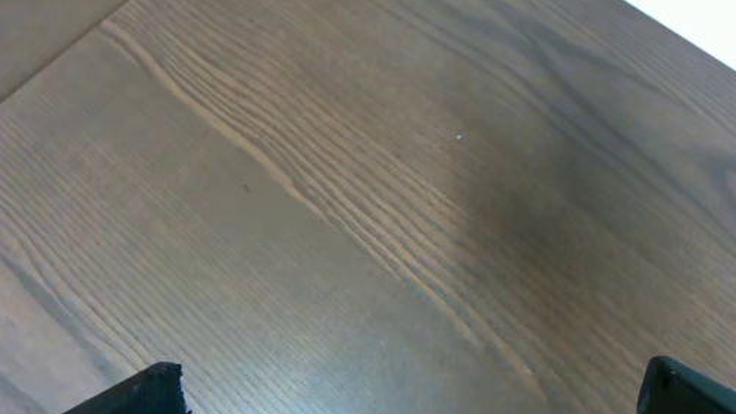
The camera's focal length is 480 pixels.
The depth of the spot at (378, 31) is 451 mm.
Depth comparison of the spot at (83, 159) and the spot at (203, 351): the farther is the spot at (83, 159).
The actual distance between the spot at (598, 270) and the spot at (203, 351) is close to 315 mm.
